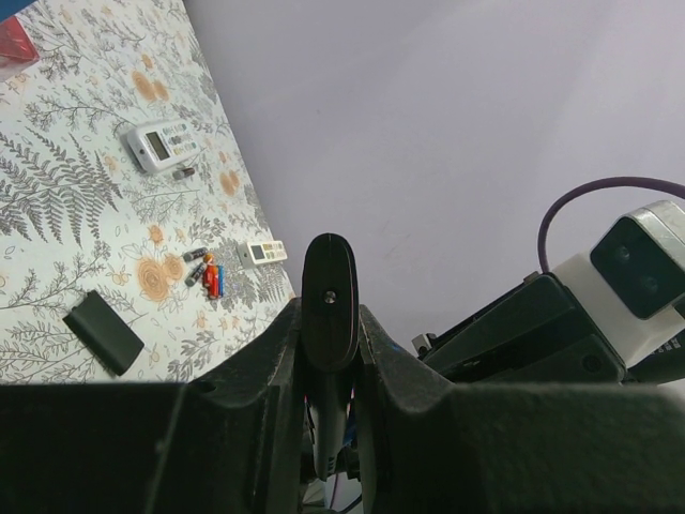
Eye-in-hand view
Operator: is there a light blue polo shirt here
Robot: No.
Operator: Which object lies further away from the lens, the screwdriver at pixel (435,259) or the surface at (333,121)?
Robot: No screwdriver in view.
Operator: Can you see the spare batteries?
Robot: Yes.
